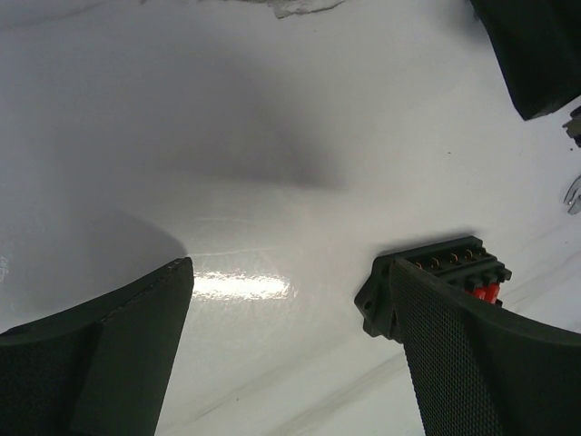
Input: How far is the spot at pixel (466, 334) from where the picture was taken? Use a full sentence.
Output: In camera coordinates, the spot at pixel (466, 334) has a depth of 9.0 centimeters.
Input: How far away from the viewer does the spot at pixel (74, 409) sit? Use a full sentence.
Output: Measured from the camera, the spot at pixel (74, 409) is 7.4 centimeters away.
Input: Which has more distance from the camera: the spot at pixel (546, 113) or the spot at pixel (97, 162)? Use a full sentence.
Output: Out of the spot at pixel (97, 162) and the spot at pixel (546, 113), the one further from the camera is the spot at pixel (546, 113).
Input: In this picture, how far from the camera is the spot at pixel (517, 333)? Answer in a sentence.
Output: The distance between the camera and the spot at pixel (517, 333) comes out to 7.2 centimeters.
